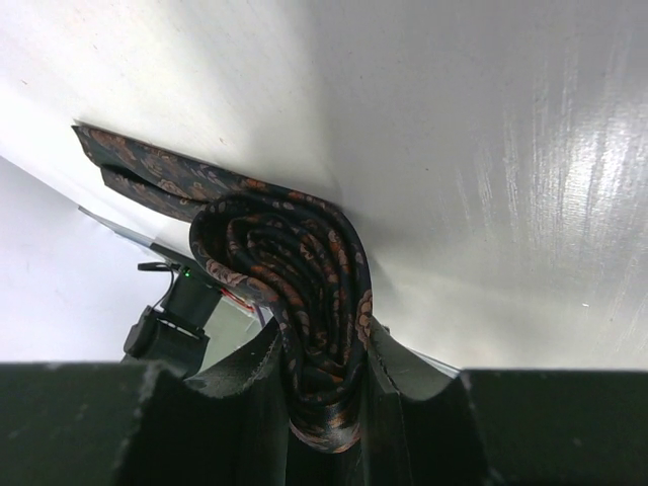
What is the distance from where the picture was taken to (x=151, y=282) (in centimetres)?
78.0

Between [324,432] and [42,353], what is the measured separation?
72.1 cm

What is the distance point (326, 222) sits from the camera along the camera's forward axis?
12.8 centimetres

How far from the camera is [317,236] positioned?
13.2 centimetres

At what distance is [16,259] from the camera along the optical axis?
574 mm

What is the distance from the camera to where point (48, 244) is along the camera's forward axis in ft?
1.978

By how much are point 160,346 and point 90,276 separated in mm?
333

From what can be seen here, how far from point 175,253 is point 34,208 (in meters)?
0.280

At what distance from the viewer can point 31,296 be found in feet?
1.987

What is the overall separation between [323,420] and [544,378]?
0.307 feet

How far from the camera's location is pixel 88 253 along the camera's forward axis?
2.169 ft

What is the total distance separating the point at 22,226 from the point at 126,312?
0.816ft

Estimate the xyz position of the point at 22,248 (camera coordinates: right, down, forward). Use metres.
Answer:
(-0.473, -0.026, 0.576)

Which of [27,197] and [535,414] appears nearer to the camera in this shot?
[535,414]

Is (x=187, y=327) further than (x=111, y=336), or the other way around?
(x=111, y=336)

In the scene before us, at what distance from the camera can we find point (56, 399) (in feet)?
0.105

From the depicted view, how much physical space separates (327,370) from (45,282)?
0.682 m

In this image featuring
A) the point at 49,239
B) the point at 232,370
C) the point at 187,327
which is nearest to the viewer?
the point at 232,370

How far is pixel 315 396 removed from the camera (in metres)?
0.115

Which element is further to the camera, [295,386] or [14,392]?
[295,386]

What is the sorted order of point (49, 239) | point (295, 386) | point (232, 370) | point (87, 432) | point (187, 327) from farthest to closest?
point (49, 239), point (187, 327), point (295, 386), point (232, 370), point (87, 432)

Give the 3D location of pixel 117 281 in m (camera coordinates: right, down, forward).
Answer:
(-0.401, 0.033, 0.720)

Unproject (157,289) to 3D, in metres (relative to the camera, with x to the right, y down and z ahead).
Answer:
(-0.357, 0.052, 0.795)
